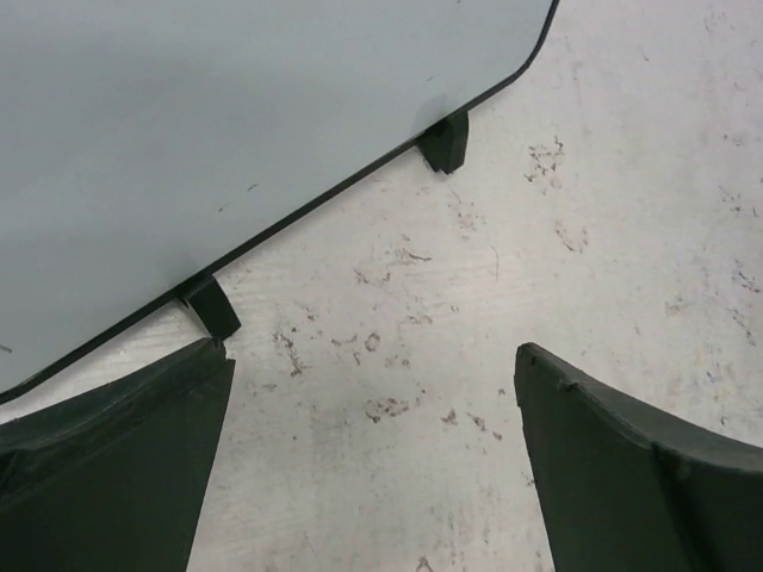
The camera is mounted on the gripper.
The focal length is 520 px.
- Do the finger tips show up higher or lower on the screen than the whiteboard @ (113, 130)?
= lower
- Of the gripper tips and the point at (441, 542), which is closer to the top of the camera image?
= the gripper tips
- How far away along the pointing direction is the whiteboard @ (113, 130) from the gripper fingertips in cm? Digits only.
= 3.9
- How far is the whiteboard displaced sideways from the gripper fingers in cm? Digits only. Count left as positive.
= 6.9
